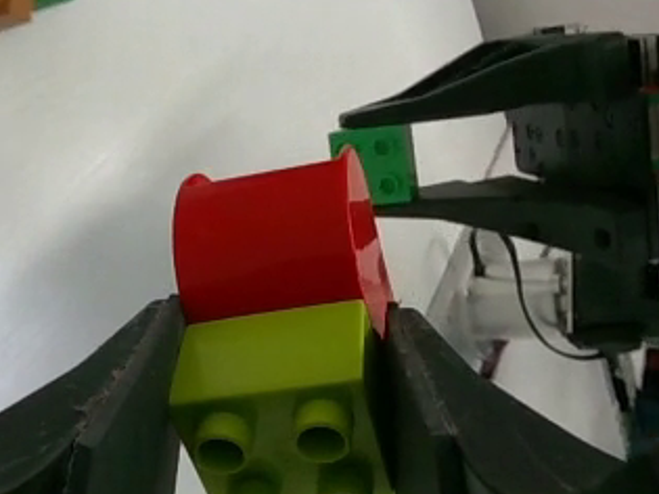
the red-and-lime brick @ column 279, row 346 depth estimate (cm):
12.9
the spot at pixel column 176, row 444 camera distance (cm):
13.0
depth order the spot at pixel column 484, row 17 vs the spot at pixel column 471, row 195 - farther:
spot at pixel column 484, row 17
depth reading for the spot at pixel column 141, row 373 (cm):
10.9
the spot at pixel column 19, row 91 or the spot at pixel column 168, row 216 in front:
spot at pixel column 19, row 91
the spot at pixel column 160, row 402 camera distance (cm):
11.7
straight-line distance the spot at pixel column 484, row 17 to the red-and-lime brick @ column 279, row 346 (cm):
80.9
